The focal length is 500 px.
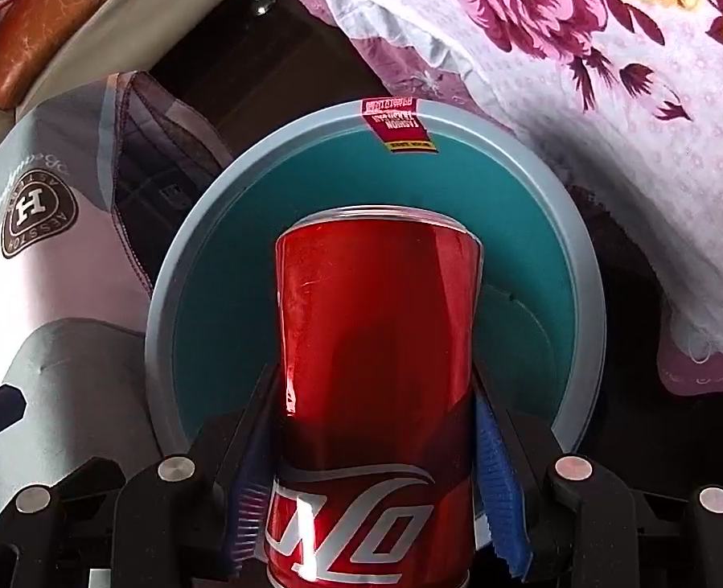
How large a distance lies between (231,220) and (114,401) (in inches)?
4.95

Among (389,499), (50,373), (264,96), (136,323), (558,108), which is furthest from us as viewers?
(264,96)

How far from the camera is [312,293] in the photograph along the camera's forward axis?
4.28 inches

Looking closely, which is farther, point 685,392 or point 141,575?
point 685,392

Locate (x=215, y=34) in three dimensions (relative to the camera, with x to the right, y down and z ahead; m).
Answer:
(-0.384, -0.658, 1.108)

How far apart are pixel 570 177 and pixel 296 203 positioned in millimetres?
174

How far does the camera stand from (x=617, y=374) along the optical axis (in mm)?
412

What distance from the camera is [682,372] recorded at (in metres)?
0.34

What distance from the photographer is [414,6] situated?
12.11 inches

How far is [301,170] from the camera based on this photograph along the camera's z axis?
0.930 feet

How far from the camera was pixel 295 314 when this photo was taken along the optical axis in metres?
0.11

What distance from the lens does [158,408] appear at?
0.25m

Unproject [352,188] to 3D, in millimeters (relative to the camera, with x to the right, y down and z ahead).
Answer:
(-6, -66, 303)

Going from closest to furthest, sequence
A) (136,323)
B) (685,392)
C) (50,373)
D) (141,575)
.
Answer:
(141,575)
(50,373)
(136,323)
(685,392)

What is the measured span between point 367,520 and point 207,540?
0.125ft

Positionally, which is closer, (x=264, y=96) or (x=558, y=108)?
(x=558, y=108)

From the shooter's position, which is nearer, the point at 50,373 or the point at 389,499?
the point at 389,499

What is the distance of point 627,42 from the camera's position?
15.8cm

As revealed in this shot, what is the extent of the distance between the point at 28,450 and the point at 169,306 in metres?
0.12

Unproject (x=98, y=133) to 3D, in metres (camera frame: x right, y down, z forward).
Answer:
(-0.252, -0.148, 0.405)

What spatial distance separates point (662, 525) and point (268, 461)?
3.11 inches

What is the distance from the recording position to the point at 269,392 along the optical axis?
0.11m

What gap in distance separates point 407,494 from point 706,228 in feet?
0.58
